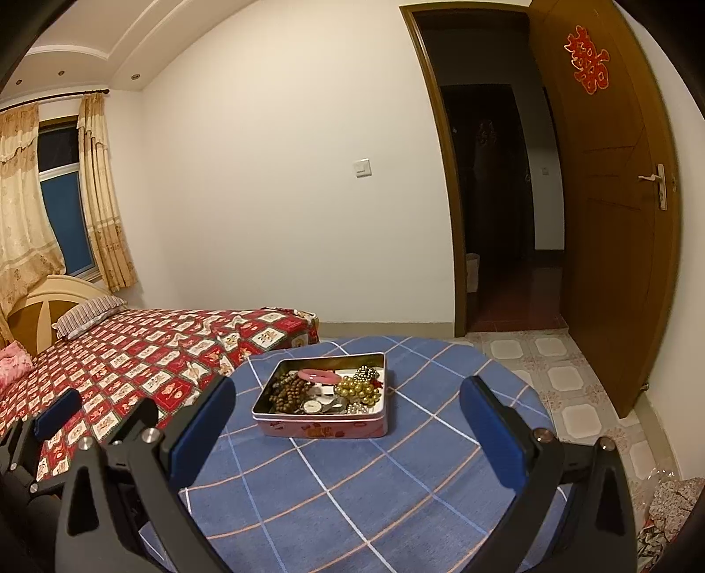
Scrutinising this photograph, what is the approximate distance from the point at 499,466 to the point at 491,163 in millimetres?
3135

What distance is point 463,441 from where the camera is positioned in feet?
0.96

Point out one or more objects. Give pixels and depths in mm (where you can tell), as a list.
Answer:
- round table (352, 493): 261 mm
- small watch (314, 406): 410 mm
- wooden door (617, 220)
- pink bangle (319, 376)
- pink tin (324, 425): 344 mm

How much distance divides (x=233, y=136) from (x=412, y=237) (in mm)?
1386

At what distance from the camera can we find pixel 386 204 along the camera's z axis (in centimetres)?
140.5

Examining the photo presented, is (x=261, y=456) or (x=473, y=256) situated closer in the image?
(x=261, y=456)

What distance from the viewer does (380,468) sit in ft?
0.95

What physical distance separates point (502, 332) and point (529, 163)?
211.6 centimetres

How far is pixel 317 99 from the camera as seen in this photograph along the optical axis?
4.136 ft

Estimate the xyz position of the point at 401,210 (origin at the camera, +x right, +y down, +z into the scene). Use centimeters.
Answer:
(31.1, -49.3, 139.1)

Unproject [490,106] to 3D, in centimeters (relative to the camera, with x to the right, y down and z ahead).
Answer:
(158.5, -211.1, 204.4)

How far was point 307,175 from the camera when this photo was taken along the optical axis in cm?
147.3

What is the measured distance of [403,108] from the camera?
3.767 feet

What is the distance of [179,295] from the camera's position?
2254mm

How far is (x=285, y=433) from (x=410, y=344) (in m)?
0.29

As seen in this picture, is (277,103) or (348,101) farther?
(277,103)

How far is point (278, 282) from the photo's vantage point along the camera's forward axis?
1826mm

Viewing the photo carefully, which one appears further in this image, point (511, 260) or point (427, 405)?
point (511, 260)
